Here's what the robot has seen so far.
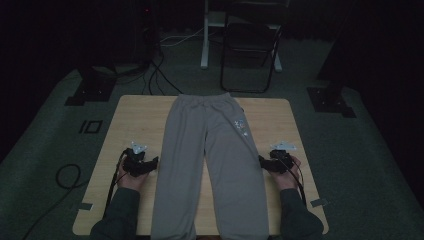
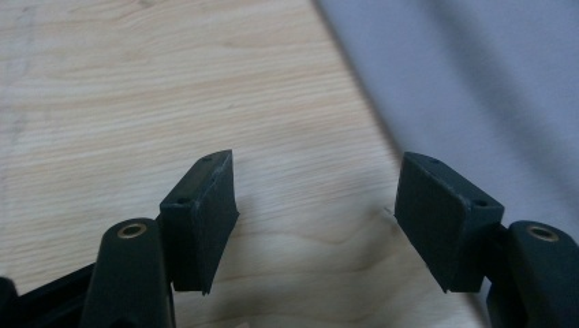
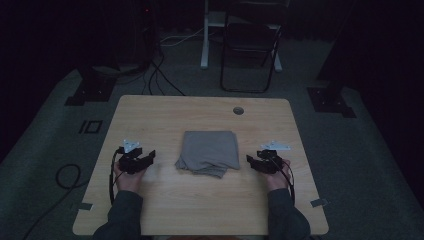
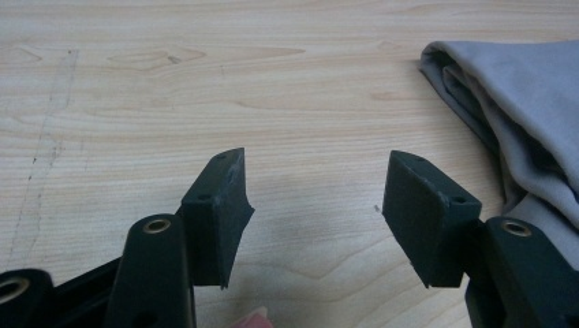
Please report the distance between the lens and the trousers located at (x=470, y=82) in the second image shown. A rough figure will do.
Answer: 6 inches
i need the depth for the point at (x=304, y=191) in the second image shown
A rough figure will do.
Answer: 5 inches
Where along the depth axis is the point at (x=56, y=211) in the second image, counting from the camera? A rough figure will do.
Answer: 4 inches
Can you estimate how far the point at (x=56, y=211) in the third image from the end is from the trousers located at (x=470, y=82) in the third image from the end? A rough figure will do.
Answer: 7 inches
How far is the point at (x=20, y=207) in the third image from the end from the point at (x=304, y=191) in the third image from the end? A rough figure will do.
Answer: 4 inches
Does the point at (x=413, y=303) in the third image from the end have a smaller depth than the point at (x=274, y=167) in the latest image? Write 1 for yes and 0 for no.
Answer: 1
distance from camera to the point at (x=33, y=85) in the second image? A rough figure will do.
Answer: 5 inches
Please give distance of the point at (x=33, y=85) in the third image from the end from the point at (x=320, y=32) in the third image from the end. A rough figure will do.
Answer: 6 inches
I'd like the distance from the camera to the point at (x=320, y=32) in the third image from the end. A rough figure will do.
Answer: 6 inches
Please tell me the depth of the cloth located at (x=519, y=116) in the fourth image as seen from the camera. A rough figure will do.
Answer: 6 inches
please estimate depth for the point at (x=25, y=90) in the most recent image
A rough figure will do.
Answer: 7 inches
